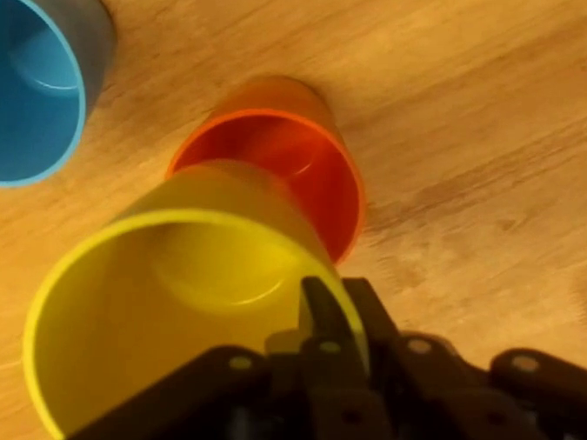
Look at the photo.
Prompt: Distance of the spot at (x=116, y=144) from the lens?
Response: about 32.3 cm

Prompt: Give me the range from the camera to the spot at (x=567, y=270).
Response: about 35.1 cm

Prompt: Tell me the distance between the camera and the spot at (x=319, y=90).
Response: about 30.9 cm

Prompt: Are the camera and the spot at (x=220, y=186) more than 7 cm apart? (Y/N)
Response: Y

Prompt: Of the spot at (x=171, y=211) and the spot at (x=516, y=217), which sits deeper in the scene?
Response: the spot at (x=516, y=217)

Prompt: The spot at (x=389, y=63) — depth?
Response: about 30.2 cm

